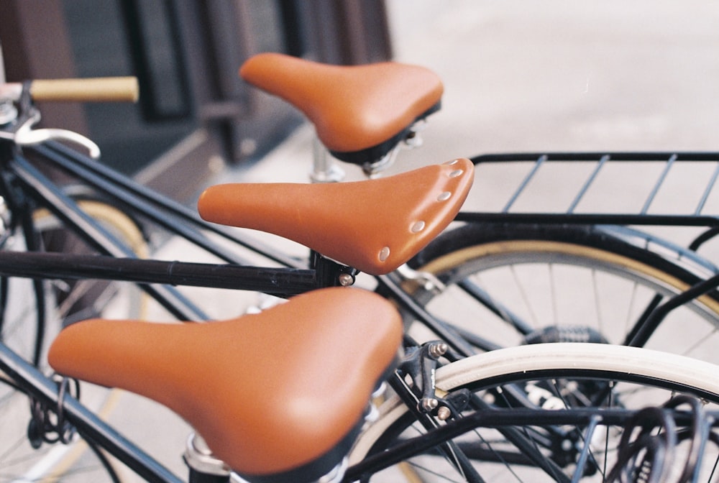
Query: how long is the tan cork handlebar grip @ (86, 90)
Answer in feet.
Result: That's around 0.4 feet.
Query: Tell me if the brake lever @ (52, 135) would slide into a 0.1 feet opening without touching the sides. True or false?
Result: True.
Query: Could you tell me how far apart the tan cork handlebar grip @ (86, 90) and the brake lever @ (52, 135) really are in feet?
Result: Around 0.2 feet.
